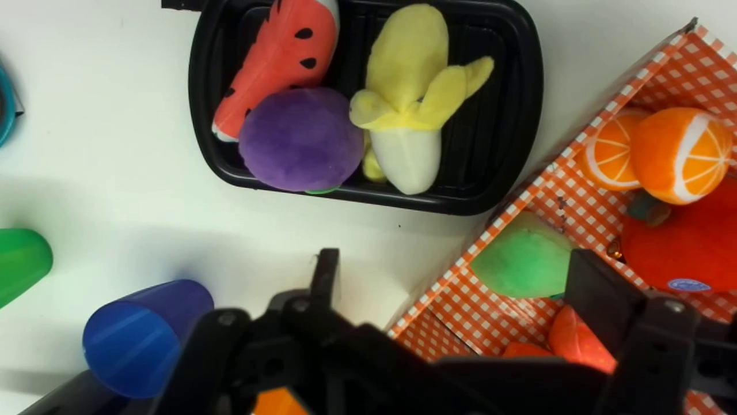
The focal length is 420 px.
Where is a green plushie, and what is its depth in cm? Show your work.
Position in the image: (520, 256)
Endpoints: (500, 295), (560, 233)
Size in pixels = √((560 - 500)² + (295 - 233)²) = 86 px
Physical size ≈ 5.9 cm
Distance from the camera = focal length × physical size / size in pixels = 420 × 5.9 / 86 = 28.8 cm
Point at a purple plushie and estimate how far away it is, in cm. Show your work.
Position in the image: (302, 139)
Endpoints: (238, 142), (363, 137)
Size in pixels = √((363 - 238)² + (142 - 137)²) = 125 px
Physical size ≈ 8.2 cm
Distance from the camera = focal length × physical size / size in pixels = 420 × 8.2 / 125 = 27.6 cm
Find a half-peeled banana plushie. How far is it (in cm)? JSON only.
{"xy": [408, 55], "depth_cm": 27.1}
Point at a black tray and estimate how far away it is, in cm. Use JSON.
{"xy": [531, 109], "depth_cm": 29.5}
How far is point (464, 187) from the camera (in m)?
0.338
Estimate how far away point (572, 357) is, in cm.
31.6
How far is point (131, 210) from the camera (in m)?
0.380
